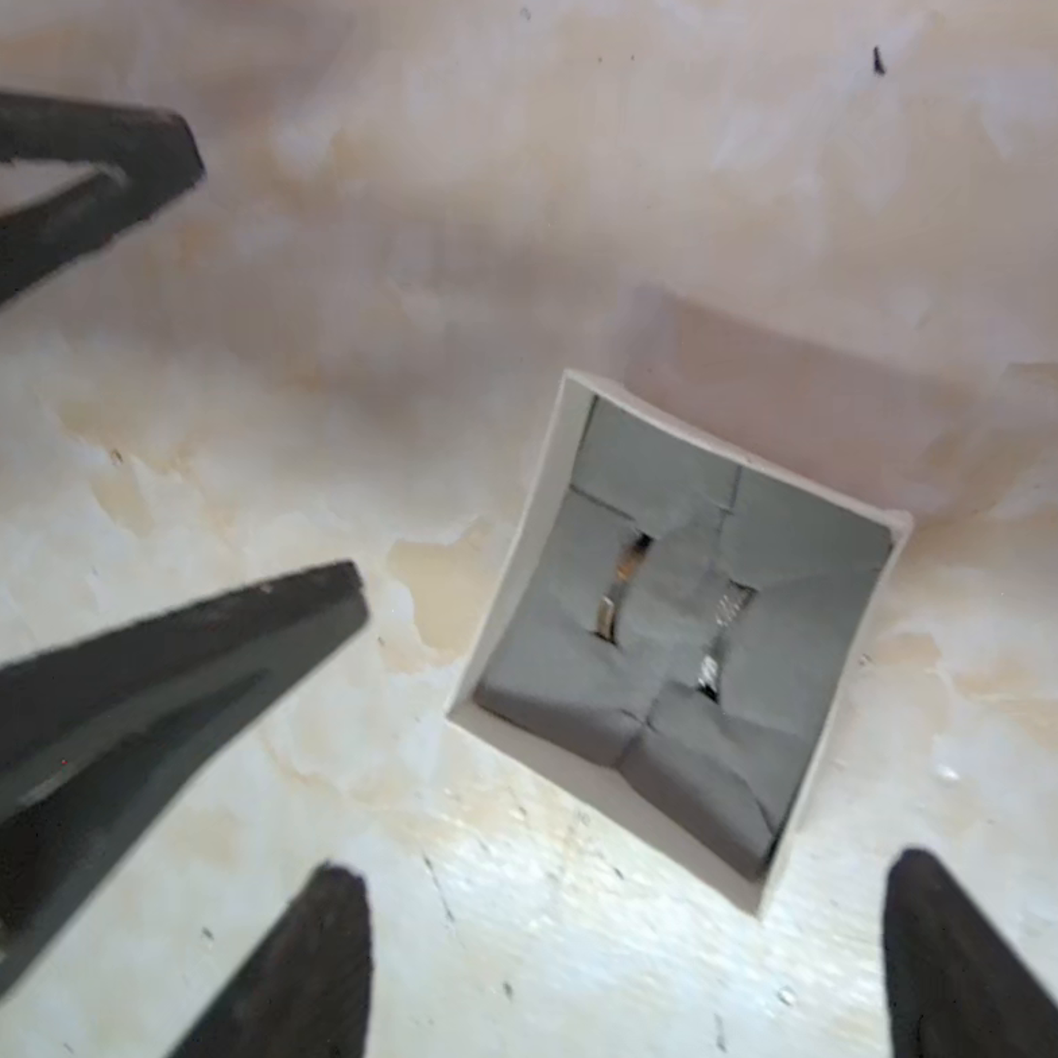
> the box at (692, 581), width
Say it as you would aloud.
Eight centimetres.
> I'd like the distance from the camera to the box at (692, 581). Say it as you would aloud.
Twenty centimetres.
